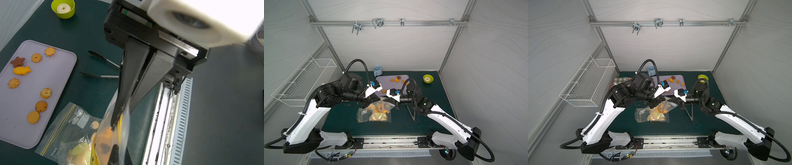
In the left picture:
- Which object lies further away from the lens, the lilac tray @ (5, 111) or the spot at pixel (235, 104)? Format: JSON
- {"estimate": "spot at pixel (235, 104)"}
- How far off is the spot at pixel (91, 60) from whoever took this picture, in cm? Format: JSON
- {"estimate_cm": 52.5}
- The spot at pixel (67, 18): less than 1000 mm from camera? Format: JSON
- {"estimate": true}
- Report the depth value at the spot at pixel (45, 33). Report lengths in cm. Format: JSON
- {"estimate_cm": 54.4}
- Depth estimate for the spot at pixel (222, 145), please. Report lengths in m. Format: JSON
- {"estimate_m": 0.475}
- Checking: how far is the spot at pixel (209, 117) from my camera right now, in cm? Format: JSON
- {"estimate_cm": 50.8}
